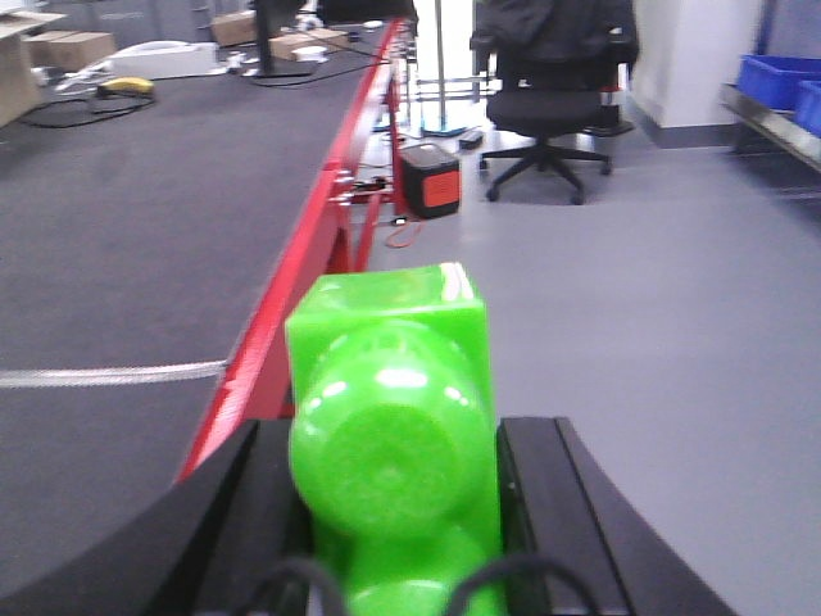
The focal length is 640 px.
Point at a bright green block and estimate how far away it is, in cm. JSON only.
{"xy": [394, 449], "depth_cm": 8.9}
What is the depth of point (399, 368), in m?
0.09
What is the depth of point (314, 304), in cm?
11.7
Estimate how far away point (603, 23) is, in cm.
280.9
